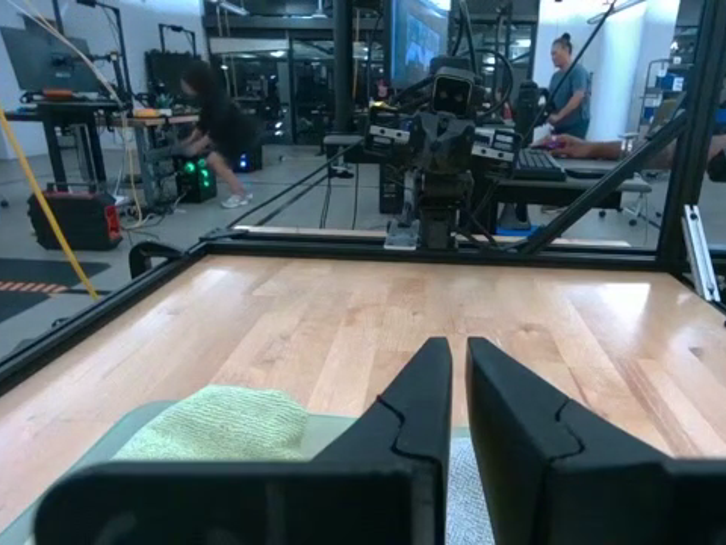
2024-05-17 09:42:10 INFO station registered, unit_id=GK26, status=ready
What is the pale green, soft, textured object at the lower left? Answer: A cloth or towel
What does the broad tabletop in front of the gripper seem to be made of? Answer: Wood
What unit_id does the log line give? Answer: GK26
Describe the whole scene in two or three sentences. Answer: A dark two-fingered gripper reaches over a light tabletop with a black frame, with folded cloths near its fingers. Across the table is some black robotic equipment with cables. Behind it is a large workshop or lab with desks, computers and people.
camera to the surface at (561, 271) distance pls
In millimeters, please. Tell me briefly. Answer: It's 706 mm away.
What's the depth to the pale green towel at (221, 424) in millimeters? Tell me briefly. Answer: It's roughly 260 mm from the lens.
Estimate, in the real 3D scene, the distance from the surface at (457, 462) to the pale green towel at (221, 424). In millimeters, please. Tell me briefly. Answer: About 167 mm apart.
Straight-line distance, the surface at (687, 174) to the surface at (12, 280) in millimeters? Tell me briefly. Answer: Looks like 3668 mm.
